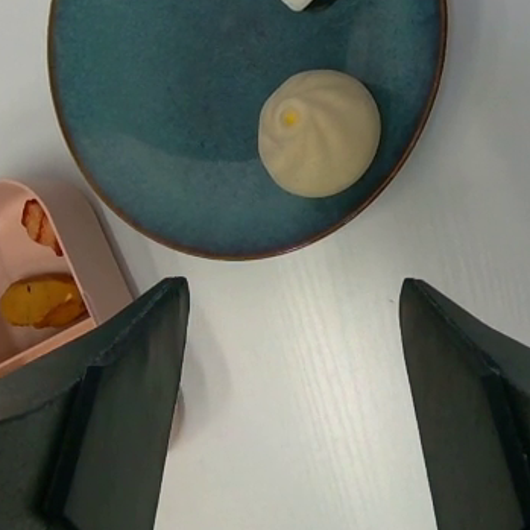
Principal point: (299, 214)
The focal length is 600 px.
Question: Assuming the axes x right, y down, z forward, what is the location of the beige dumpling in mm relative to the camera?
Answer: (8, -40, 254)

